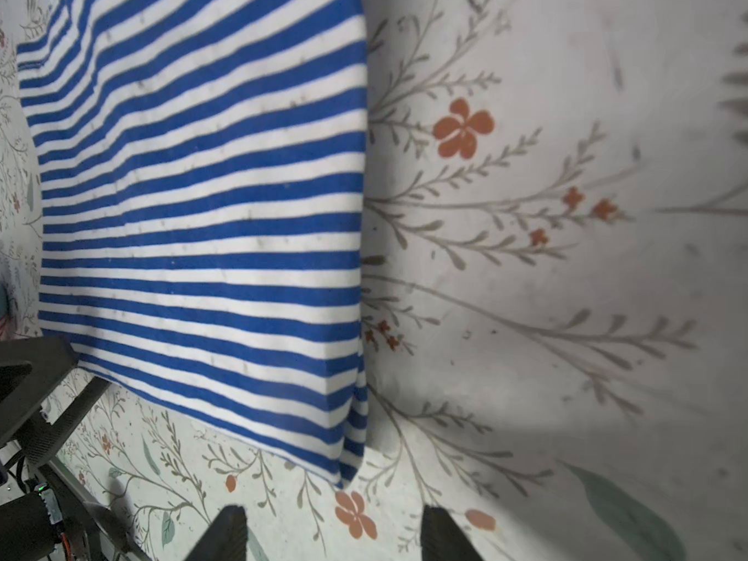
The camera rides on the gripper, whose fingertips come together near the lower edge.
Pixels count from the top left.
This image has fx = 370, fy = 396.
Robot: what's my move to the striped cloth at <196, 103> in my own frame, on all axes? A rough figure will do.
5 centimetres left; 9 centimetres up; 8 centimetres forward.
